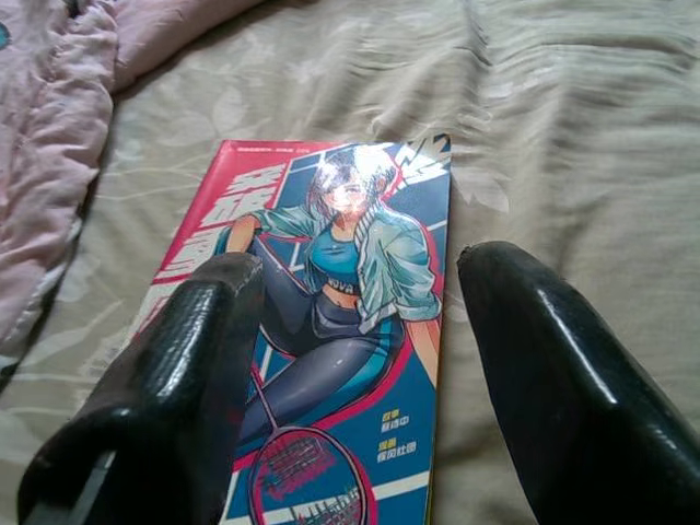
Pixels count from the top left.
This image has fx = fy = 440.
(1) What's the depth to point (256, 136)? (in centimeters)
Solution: 30.1 cm
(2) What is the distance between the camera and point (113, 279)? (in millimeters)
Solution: 243 mm
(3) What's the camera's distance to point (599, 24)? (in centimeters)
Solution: 32.5 cm
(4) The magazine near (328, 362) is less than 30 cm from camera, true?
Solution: Yep
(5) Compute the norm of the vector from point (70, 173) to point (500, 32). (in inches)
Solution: 12.6 in
